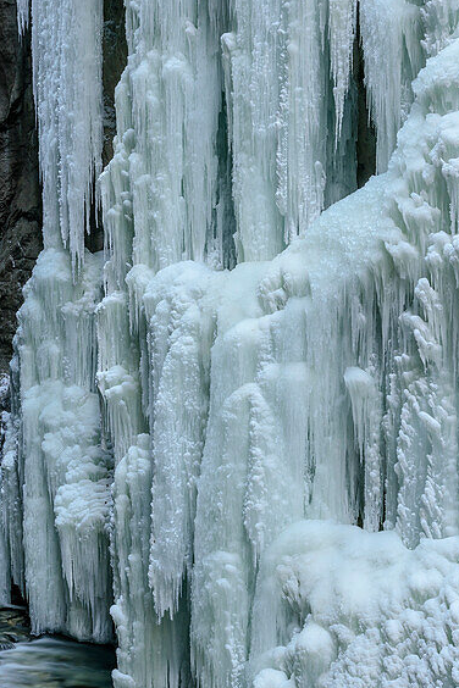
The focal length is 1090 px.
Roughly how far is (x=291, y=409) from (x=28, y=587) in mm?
4523

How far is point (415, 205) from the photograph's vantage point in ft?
19.0

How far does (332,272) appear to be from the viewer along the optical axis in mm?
6365

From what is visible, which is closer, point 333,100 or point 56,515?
point 333,100

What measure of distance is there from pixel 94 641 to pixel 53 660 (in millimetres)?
604

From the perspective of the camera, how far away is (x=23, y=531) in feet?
34.3

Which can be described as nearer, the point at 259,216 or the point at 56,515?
the point at 259,216

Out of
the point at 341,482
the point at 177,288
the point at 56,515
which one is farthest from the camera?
the point at 56,515

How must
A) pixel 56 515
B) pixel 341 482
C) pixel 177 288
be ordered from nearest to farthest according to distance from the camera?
pixel 341 482 → pixel 177 288 → pixel 56 515

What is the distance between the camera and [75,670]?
349 inches

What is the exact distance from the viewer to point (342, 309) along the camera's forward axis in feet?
20.8

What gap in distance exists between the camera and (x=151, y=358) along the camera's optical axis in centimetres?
785

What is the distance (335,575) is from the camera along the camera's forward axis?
6.00 meters

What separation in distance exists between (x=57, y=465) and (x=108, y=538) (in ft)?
2.90

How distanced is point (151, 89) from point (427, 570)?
172 inches

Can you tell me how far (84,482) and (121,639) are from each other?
175 centimetres

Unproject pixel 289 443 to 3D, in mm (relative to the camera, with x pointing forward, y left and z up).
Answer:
(6580, -365, -601)

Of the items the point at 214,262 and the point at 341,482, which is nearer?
the point at 341,482

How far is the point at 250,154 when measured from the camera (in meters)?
7.49

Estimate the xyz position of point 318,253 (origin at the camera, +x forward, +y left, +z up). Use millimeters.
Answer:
(6588, -531, 541)

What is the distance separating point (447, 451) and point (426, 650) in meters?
1.02

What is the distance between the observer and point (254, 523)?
258 inches

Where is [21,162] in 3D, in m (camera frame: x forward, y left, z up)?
(12.12, 2.22, 1.93)
